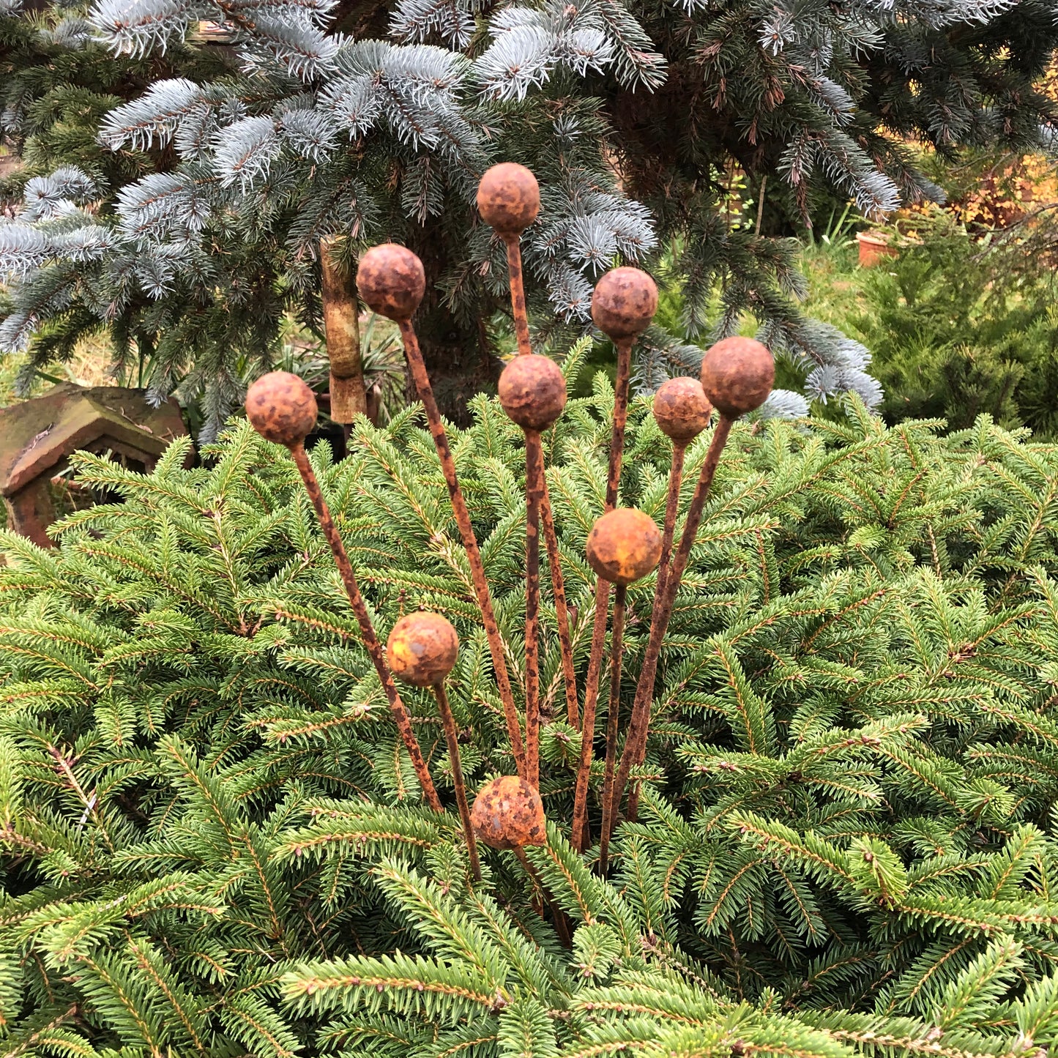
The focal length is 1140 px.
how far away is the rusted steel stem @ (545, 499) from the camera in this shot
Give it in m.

Around 0.856m.

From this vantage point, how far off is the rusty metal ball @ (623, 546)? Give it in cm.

Around 72.0cm.

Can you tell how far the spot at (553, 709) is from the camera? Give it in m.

Around 1.047m.

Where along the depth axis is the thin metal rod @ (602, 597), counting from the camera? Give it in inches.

Around 35.3in.

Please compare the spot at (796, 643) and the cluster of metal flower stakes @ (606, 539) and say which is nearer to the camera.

The cluster of metal flower stakes @ (606, 539).

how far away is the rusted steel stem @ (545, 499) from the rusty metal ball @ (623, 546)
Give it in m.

Around 0.147m.

